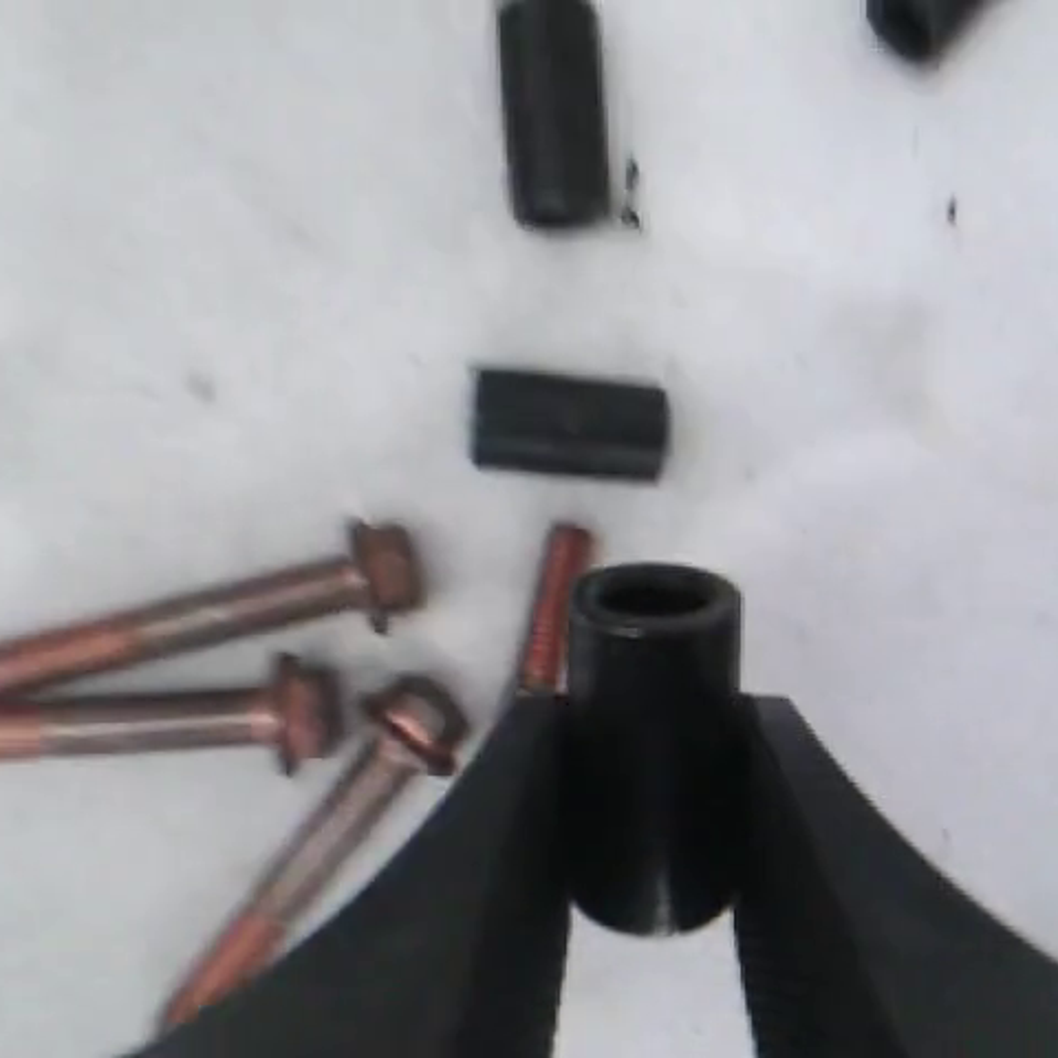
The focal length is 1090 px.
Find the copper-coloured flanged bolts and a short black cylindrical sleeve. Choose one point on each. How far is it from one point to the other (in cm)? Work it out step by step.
Copper-coloured flanged bolts: pixel (201, 624), depth ≈ 19.3 cm
Short black cylindrical sleeve: pixel (655, 649), depth ≈ 10.3 cm
Offset across the image ≈ 7.9 cm
Depth offset = 19.3 − 10.3 = 9.0 cm
Distance = √(offset across the image² + depth offset²) = √(7.9² + 9.0²) = 12.0 cm
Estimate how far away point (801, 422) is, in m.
0.214
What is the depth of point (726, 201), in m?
0.210
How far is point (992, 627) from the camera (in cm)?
22.3
